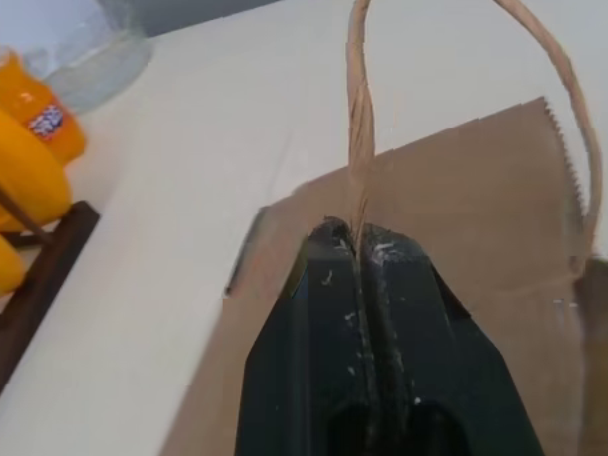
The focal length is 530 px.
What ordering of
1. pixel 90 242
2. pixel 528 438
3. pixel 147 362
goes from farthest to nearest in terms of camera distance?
pixel 90 242 > pixel 147 362 > pixel 528 438

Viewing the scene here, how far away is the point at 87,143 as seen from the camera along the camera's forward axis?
554 mm

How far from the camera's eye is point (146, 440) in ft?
0.957

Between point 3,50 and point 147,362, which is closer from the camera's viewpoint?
point 147,362

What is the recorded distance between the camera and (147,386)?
31.6 cm

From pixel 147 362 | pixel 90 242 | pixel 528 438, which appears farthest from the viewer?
pixel 90 242

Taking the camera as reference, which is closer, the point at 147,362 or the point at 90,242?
the point at 147,362

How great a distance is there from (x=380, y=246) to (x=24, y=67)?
1.706 feet

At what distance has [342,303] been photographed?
0.232 ft

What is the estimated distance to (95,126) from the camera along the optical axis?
1.889 feet

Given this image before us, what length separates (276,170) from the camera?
40.2 centimetres

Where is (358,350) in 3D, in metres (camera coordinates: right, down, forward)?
(0.007, 0.015, 0.064)

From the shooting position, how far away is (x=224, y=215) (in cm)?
39.1

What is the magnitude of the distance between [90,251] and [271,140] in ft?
0.560

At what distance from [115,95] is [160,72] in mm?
59

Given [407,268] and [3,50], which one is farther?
[3,50]

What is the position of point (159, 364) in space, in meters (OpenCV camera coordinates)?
(-0.087, 0.082, 0.323)

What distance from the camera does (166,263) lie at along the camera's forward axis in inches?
15.01

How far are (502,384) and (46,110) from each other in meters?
0.533

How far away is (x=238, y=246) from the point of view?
1.193ft

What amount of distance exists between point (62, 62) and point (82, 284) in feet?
1.326

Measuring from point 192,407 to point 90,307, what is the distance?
0.439ft

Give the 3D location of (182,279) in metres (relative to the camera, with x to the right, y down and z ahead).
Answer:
(-0.083, 0.035, 0.364)
